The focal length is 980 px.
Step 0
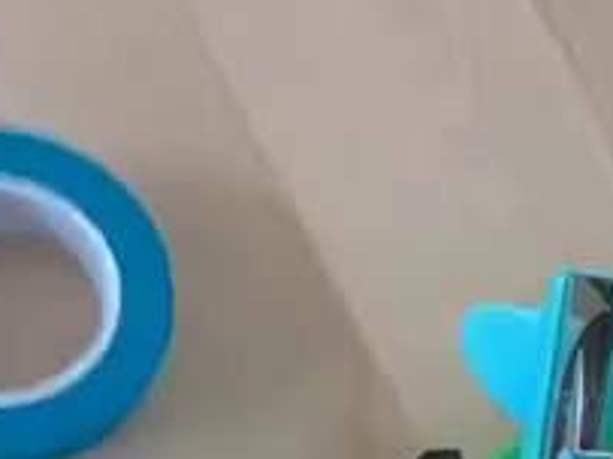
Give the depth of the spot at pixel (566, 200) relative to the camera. 10 inches, roughly.
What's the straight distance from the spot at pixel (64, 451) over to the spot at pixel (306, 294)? Somewhere around 3 inches.
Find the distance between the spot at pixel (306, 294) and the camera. Depth: 9 inches.
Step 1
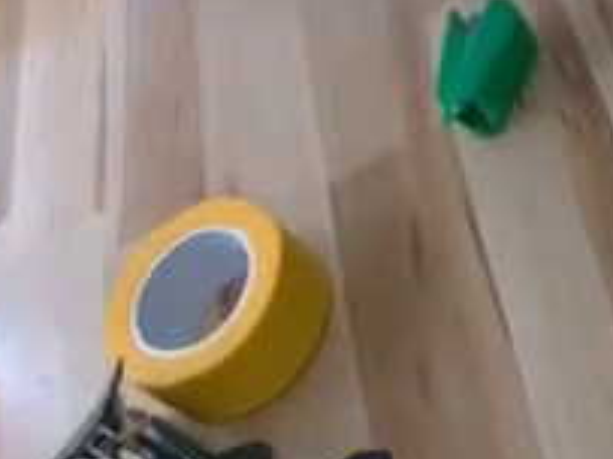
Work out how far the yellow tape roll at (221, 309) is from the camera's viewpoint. About 11 inches.
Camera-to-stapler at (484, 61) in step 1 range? Around 11 inches.
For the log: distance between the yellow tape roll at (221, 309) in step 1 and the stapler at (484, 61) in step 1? I'd say 4 inches.
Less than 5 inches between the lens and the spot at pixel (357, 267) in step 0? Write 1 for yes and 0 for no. 0
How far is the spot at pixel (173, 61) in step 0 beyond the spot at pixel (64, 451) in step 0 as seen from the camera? The spot at pixel (173, 61) in step 0 sits 2 inches further back.
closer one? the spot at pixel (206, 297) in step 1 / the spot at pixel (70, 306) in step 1 Pretty sure it's the spot at pixel (206, 297) in step 1.
